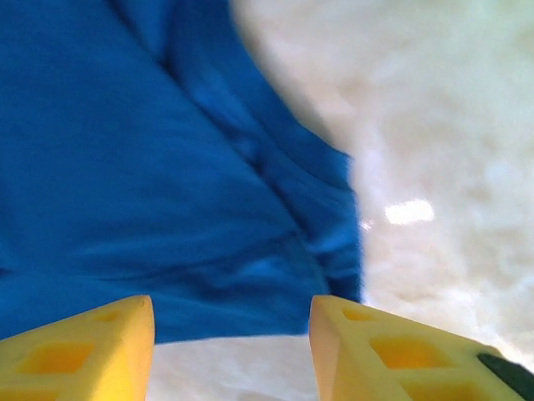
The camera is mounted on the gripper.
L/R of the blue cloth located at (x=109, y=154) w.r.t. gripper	left
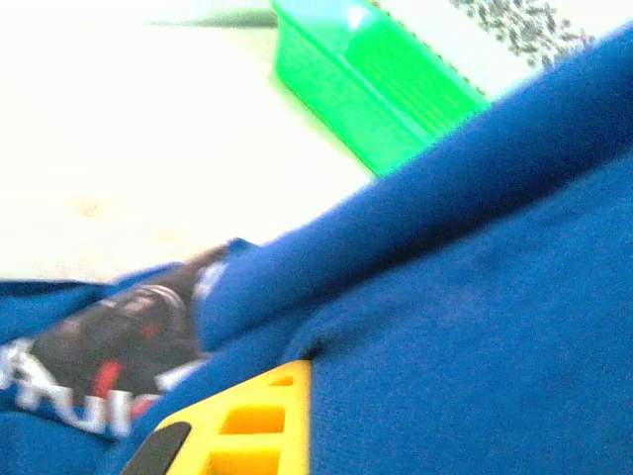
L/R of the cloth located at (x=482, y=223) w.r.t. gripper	right
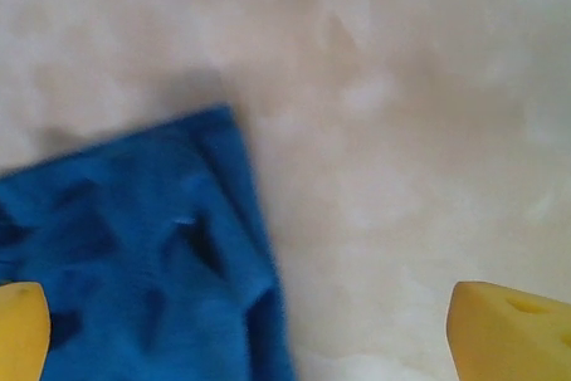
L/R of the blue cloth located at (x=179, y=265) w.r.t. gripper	left
